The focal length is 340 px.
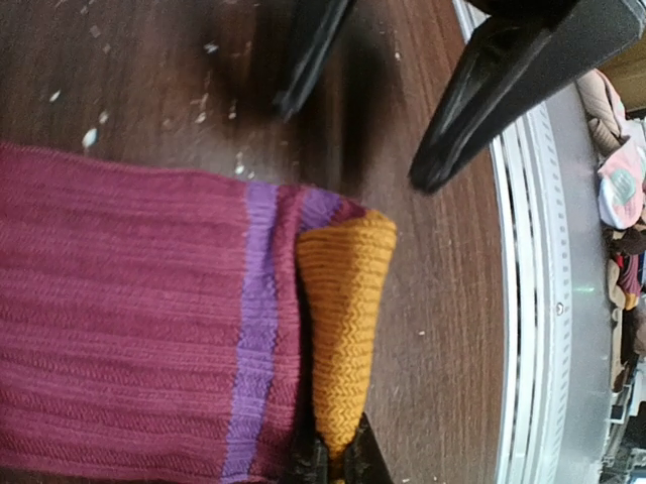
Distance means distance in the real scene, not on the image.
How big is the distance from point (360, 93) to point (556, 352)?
0.23 metres

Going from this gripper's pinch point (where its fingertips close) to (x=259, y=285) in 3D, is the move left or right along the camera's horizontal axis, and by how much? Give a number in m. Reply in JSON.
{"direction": "left", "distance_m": 0.019}

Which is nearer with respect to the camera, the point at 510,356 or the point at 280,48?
the point at 280,48

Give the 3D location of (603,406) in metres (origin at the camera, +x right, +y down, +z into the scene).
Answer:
(0.426, 0.243, 0.377)

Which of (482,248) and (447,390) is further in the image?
(482,248)

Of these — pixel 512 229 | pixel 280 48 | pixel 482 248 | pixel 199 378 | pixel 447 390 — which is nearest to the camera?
pixel 199 378

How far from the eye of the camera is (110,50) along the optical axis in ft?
0.22

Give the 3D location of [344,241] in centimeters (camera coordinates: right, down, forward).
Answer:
(0.3, -0.3, 8.4)

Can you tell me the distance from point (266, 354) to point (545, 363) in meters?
0.22

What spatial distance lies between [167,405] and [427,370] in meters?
0.10

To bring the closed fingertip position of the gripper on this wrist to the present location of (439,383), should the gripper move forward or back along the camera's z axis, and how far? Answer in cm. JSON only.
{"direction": "forward", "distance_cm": 4.0}

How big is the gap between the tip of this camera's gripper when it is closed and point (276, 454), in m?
0.02

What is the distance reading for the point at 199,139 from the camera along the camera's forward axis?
8.3 centimetres

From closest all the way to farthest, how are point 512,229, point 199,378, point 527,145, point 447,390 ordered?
point 199,378
point 447,390
point 512,229
point 527,145

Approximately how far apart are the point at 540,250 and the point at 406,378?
15.2 cm

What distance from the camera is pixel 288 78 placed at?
74 millimetres

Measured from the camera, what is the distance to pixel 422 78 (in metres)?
0.14

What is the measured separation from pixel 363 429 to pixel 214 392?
0.128ft

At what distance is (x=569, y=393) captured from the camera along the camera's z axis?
245 millimetres

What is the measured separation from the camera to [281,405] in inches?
3.25

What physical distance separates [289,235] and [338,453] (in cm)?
5.8

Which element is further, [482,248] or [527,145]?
[527,145]

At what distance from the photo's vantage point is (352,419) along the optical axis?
0.254 feet

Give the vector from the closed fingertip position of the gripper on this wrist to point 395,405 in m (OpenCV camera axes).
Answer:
(0.023, 0.005, 0.024)

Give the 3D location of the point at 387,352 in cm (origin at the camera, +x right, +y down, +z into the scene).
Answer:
(2.0, 3.6, 11.6)

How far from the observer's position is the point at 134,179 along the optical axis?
7.0cm

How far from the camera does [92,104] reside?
0.07 meters
